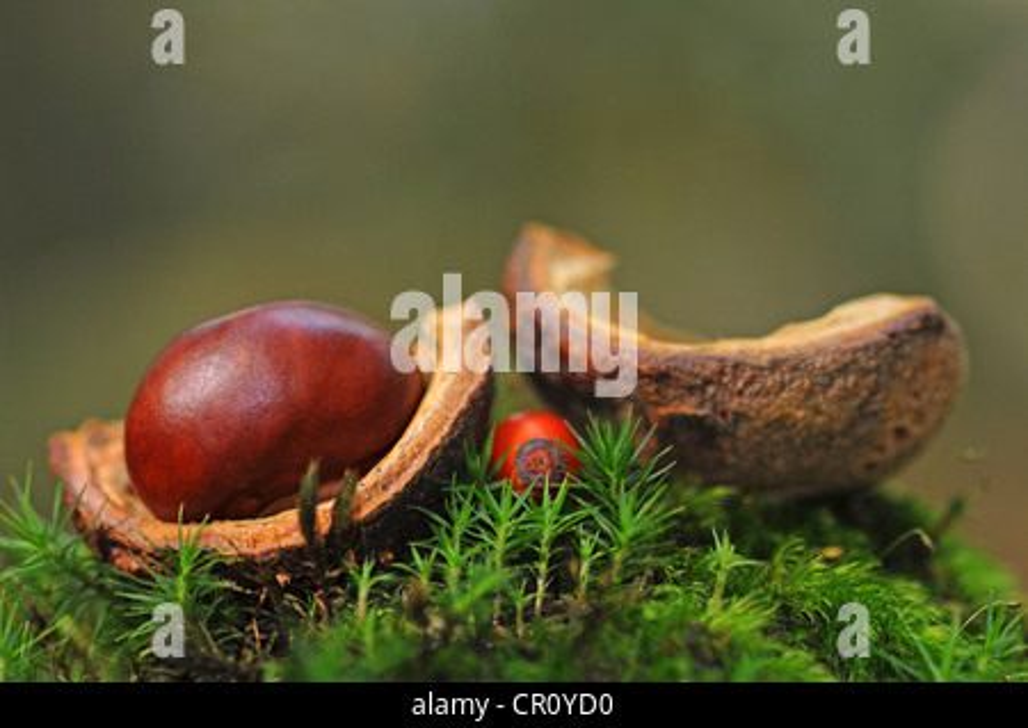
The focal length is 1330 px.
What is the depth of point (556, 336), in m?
0.151
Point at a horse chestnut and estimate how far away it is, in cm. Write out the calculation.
Pixel: (263, 409)
Opposite edges: (126, 462), (416, 370)
Size in pixels = √((416 − 126)² + (462 − 370)²) = 304 px
True size ≈ 3.1 cm
Depth = focal length × true size / size in pixels = 1330 × 3.1 / 304 = 13.6 cm
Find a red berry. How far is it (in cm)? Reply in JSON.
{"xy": [533, 450], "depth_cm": 13.6}
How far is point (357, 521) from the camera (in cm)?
13.0
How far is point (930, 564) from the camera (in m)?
0.167
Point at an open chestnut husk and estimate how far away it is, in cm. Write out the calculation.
Pixel: (755, 384)
Opposite edges: (512, 306), (942, 421)
Size in pixels = √((942 − 512)² + (421 − 306)²) = 445 px
True size ≈ 4.9 cm
Depth = focal length × true size / size in pixels = 1330 × 4.9 / 445 = 14.6 cm
